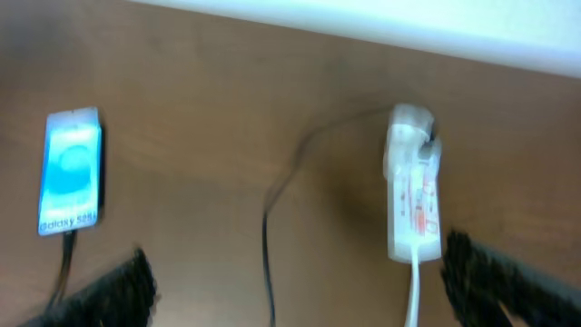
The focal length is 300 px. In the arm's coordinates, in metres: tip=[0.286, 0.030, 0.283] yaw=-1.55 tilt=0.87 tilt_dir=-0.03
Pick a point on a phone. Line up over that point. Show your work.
Phone: at (71, 166)
Going straight down, the gripper lands at: (271, 293)
Error right in the picture ~ -0.276 m
Error up in the picture ~ 0.151 m
Picture right, in the arm's axes = (cos(yaw), sin(yaw)) = (cos(-1.55), sin(-1.55)) = (0.021, -1.000)
Picture up, in the arm's axes = (-sin(yaw), cos(yaw)) = (1.000, 0.021)
Move = error right * picture right + error up * picture up = -0.276 * (0.021, -1.000) + 0.151 * (1.000, 0.021) = (0.145, 0.279) m
Goal = tip + move = (0.286, 0.030) + (0.145, 0.279) = (0.431, 0.309) m
Length of the move = sqrt(0.145**2 + 0.279**2) = 0.314 m
Already lined up (within 0.02 m)? 0.314 >= 0.02, so no
